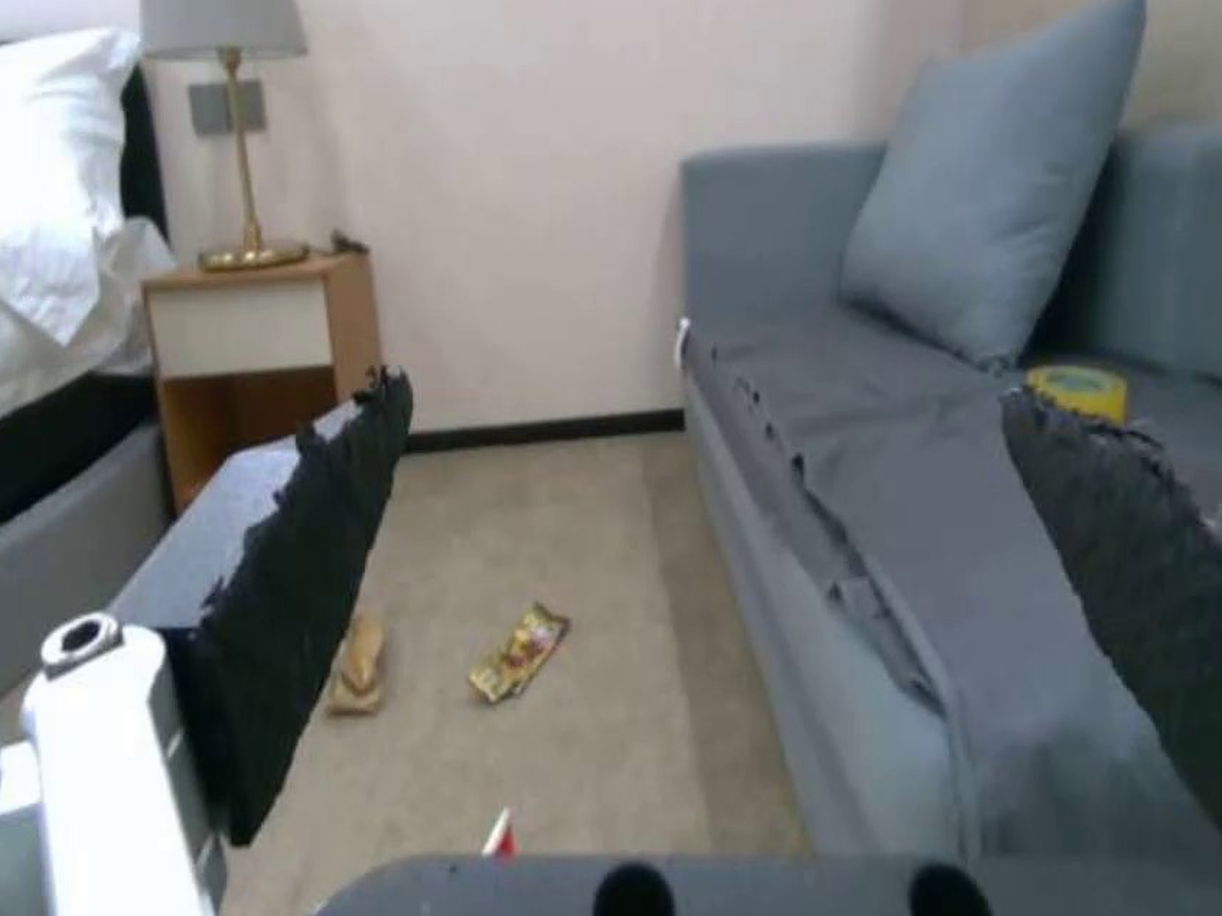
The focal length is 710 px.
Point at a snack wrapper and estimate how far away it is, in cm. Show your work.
Pixel: (505, 675)
Opposite edges: (482, 696), (560, 614)
Span in pixels = √((560 − 482)² + (696 − 614)²) = 113 px
Physical span ≈ 18.7 cm
Depth = focal length × physical span ÷ span in pixels = 710 × 18.7 ÷ 113 = 117.5 cm
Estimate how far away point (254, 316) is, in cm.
152.4
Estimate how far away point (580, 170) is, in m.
1.855
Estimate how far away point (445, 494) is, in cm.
172.7
